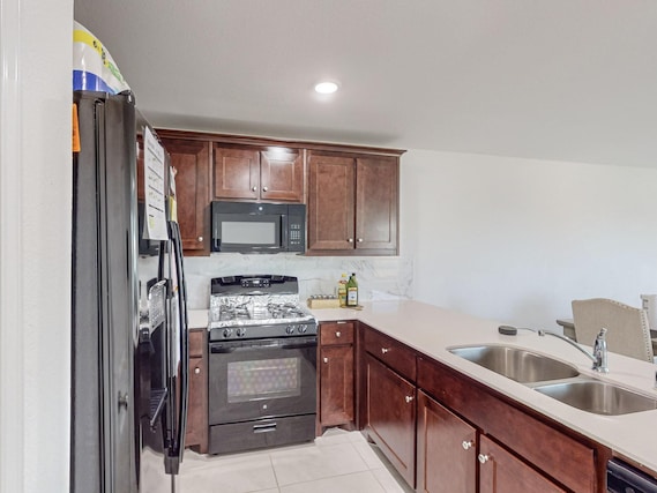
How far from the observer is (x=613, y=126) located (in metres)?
3.00

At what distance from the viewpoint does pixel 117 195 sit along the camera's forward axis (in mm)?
924

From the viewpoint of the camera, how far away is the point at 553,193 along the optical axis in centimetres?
422

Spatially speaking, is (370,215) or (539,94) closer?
(539,94)

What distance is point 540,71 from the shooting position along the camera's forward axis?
2.09 meters

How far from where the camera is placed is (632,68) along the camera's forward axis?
2.04 metres

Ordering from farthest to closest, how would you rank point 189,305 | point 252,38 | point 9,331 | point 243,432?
1. point 189,305
2. point 243,432
3. point 252,38
4. point 9,331

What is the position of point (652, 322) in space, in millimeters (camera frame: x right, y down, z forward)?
(2581, 606, 3138)

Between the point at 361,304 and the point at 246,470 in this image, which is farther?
the point at 361,304

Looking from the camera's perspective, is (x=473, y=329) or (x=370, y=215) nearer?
(x=473, y=329)

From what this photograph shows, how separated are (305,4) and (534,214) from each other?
348 centimetres

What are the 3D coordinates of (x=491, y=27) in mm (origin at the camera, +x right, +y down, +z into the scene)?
(689, -927, 1691)

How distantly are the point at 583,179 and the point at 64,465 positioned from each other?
4.94 meters

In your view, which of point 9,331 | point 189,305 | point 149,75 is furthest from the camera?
point 189,305

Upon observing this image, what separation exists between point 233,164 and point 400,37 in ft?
5.32

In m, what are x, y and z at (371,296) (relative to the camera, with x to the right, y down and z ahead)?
(0.39, 0.45, 3.66)

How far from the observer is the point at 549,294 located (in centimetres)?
422

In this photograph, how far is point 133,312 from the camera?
95 centimetres

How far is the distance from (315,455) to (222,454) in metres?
0.62

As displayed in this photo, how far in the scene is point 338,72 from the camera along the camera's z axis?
84.6 inches

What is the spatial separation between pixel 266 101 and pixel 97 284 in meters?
1.97

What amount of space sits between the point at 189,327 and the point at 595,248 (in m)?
4.24

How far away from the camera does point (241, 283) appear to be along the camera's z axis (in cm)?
326
